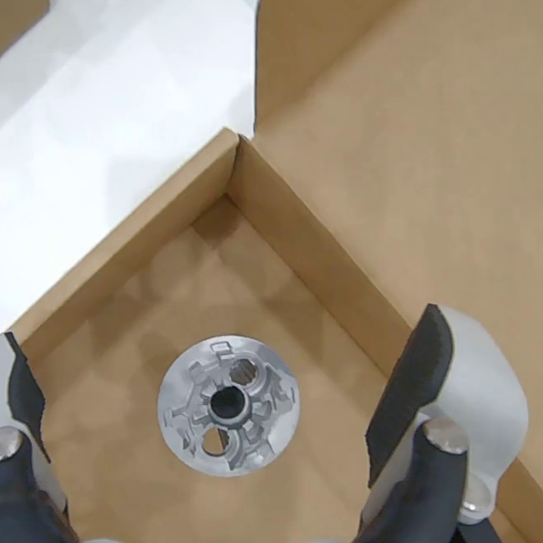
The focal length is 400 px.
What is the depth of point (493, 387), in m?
0.084
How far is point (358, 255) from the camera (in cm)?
14.7
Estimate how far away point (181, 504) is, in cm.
21.2
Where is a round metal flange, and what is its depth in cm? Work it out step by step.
Location: (231, 384)
Edge pixels: (228, 335), (228, 476)
Size in pixels = 476 - 335 = 141 px
Real size ≈ 5.5 cm
Depth = focal length * real size / size in pixels = 400 * 5.5 / 141 = 15.6 cm
